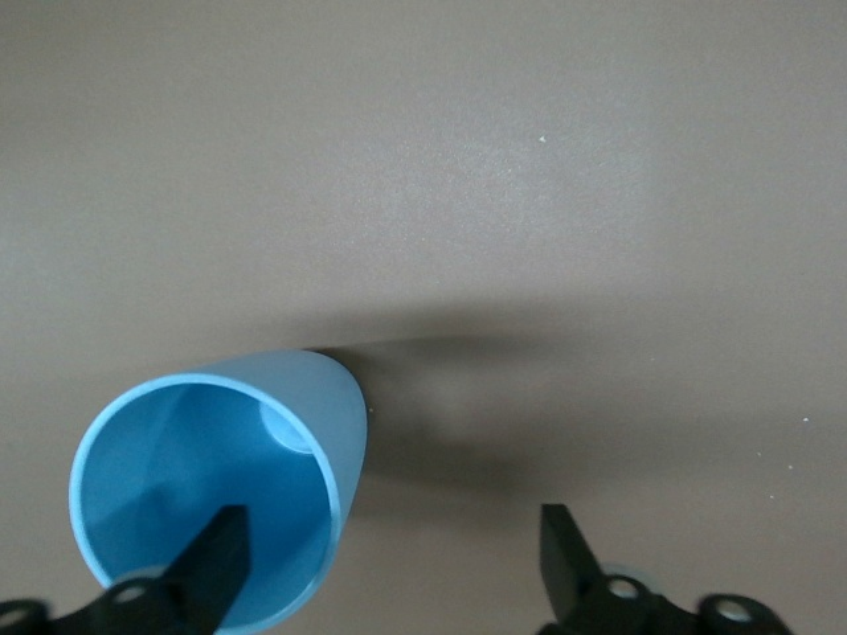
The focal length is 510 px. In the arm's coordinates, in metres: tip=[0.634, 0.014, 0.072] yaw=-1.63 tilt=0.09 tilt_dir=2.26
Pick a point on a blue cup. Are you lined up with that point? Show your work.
Blue cup: pixel (217, 495)
Going straight down, the gripper lands at: (416, 431)
Error right in the image ≈ -0.077 m
Error up in the image ≈ -0.010 m
Image right, in the arm's axes = (cos(yaw), sin(yaw)) = (cos(-1.63), sin(-1.63)) = (-0.059, -0.998)
Image up, in the arm's axes = (-sin(yaw), cos(yaw)) = (0.998, -0.059)
Move = error right × image right + error up × image up = -0.077 × (-0.059, -0.998) + (-0.010) × (0.998, -0.059) = (-0.005, 0.077) m
New position = tip + move = (0.634, 0.014) + (-0.005, 0.077) = (0.629, 0.091) m
Length of the move = √((-0.005)² + 0.077²) = 0.077 m
Lined up (within 0.02 m)? 0.077 ≥ 0.02, so no
